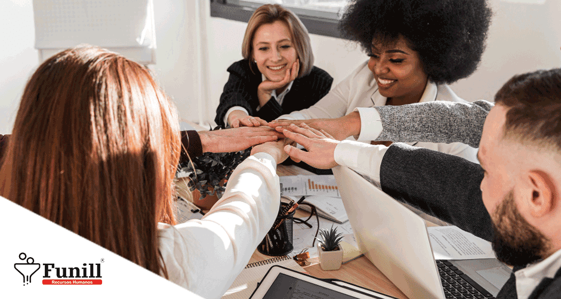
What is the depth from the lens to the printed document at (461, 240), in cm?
101.4
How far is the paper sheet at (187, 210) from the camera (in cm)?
128.5
